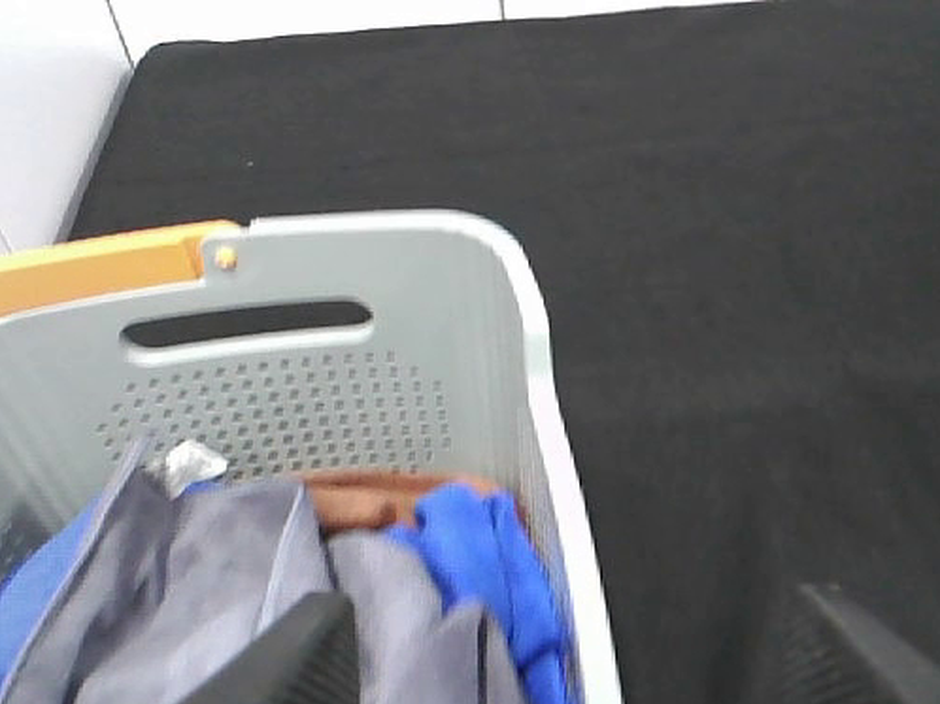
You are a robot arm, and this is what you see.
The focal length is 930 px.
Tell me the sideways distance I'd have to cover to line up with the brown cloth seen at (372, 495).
Left by 0.093 m.
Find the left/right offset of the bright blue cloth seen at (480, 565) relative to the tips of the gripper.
Left by 0.033 m.
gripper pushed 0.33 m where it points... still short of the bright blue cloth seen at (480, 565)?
No.
